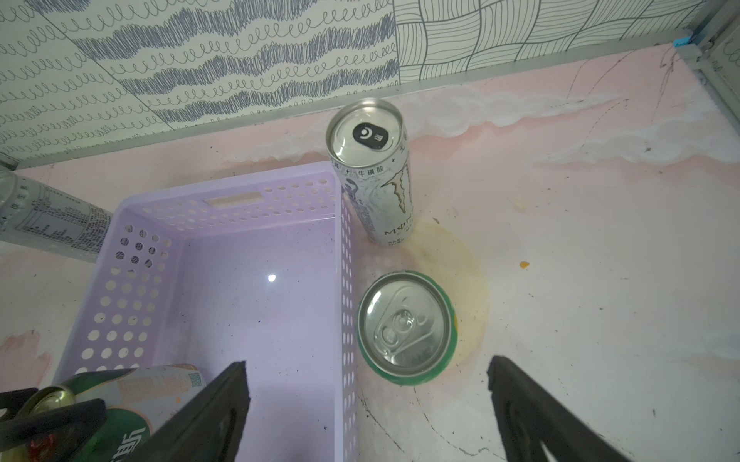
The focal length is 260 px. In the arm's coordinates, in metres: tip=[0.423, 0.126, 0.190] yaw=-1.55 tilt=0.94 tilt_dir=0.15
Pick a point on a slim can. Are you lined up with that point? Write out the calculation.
Slim can: pixel (366, 132)
Going straight down, the gripper lands at: (386, 371)
Offset right in the picture ~ -0.005 m
Offset up in the picture ~ 0.133 m
Picture right, in the arm's axes = (cos(yaw), sin(yaw)) = (cos(-1.55), sin(-1.55)) = (0.021, -1.000)
Picture up, in the arm's axes = (-sin(yaw), cos(yaw)) = (1.000, 0.021)
Move = offset right * picture right + offset up * picture up = -0.005 * (0.021, -1.000) + 0.133 * (1.000, 0.021) = (0.133, 0.008) m
New position = tip + move = (0.423, 0.126) + (0.133, 0.008) = (0.556, 0.134) m
Length of the move = sqrt(0.133**2 + 0.008**2) = 0.133 m
Lined up (within 0.02 m)? 0.133 >= 0.02, so no
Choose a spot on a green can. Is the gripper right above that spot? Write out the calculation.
Green can: pixel (407, 321)
Going straight down, the gripper lands at: (386, 371)
Offset right in the picture ~ 0.014 m
Offset up in the picture ~ 0.025 m
Picture right, in the arm's axes = (cos(yaw), sin(yaw)) = (cos(-1.55), sin(-1.55)) = (0.021, -1.000)
Picture up, in the arm's axes = (-sin(yaw), cos(yaw)) = (1.000, 0.021)
Move = offset right * picture right + offset up * picture up = 0.014 * (0.021, -1.000) + 0.025 * (1.000, 0.021) = (0.025, -0.013) m
New position = tip + move = (0.423, 0.126) + (0.025, -0.013) = (0.448, 0.113) m
Length of the move = sqrt(0.025**2 + (-0.013)**2) = 0.028 m
Lined up (within 0.02 m)? 0.028 >= 0.02, so no
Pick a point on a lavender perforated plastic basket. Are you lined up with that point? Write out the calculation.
Lavender perforated plastic basket: pixel (222, 281)
Going straight down, the gripper lands at: (386, 371)
Offset right in the picture ~ -0.211 m
Offset up in the picture ~ 0.088 m
Picture right, in the arm's axes = (cos(yaw), sin(yaw)) = (cos(-1.55), sin(-1.55)) = (0.021, -1.000)
Picture up, in the arm's axes = (-sin(yaw), cos(yaw)) = (1.000, 0.021)
Move = offset right * picture right + offset up * picture up = -0.211 * (0.021, -1.000) + 0.088 * (1.000, 0.021) = (0.084, 0.213) m
New position = tip + move = (0.423, 0.126) + (0.084, 0.213) = (0.507, 0.339) m
Length of the move = sqrt(0.084**2 + 0.213**2) = 0.229 m
Lined up (within 0.02 m)? 0.229 >= 0.02, so no
